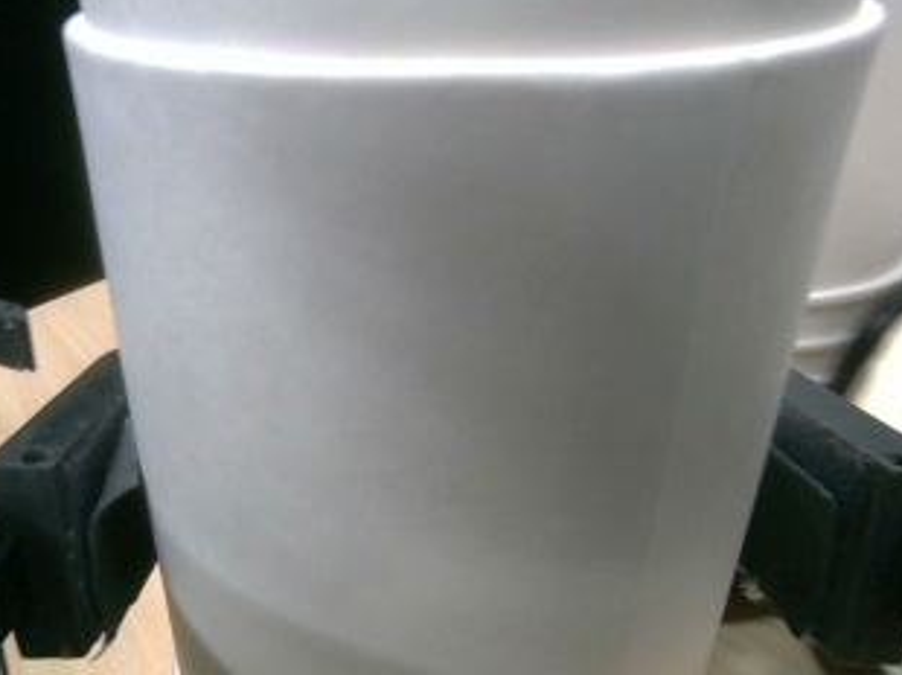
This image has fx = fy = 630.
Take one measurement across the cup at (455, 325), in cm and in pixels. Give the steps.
True size ≈ 5.6 cm
Edges: (117, 325), (792, 325)
Apparent size = 792 - 117 = 675 px
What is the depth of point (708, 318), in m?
0.044
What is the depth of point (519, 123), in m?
0.036
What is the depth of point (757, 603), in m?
0.219
